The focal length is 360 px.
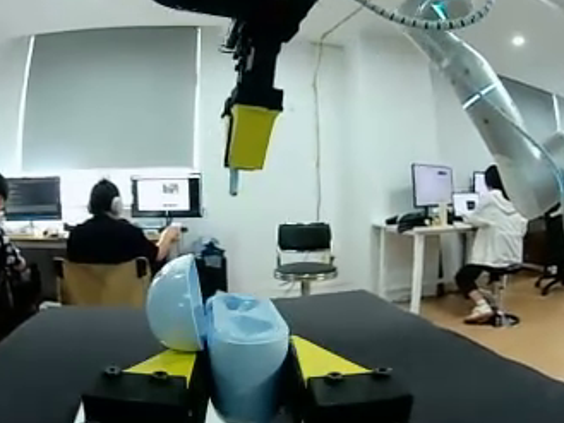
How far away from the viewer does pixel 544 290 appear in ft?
8.81

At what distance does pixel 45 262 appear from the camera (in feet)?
6.67

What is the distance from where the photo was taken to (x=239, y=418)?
0.10 m

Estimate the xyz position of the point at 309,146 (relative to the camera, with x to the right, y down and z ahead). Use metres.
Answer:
(0.239, -0.555, 3.055)

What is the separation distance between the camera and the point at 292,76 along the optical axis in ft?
9.94

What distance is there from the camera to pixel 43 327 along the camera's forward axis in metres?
0.48

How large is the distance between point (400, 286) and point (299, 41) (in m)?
2.36

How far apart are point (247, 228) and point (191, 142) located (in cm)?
83.1

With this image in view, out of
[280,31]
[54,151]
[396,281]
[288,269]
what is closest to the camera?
[280,31]

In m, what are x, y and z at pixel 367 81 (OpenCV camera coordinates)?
(0.762, -1.120, 2.939)

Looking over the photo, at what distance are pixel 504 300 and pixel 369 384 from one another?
3.28 m

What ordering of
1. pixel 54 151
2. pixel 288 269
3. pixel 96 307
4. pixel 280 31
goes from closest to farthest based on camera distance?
pixel 280 31
pixel 96 307
pixel 288 269
pixel 54 151

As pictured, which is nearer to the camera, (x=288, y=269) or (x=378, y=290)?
(x=288, y=269)

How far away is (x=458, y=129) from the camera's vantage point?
3294mm

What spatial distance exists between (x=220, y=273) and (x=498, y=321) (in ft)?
6.70

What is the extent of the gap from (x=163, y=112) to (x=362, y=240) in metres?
1.96

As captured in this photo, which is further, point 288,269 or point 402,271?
point 402,271

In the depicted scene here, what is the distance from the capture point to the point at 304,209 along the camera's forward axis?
3.03 meters

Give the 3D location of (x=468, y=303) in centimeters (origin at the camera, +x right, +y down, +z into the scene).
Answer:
(159.3, 77.8, 269.9)

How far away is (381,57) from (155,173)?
2221 mm

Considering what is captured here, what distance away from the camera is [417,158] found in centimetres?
306.3

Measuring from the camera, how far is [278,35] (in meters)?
0.20

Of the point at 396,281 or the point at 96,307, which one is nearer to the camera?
the point at 96,307
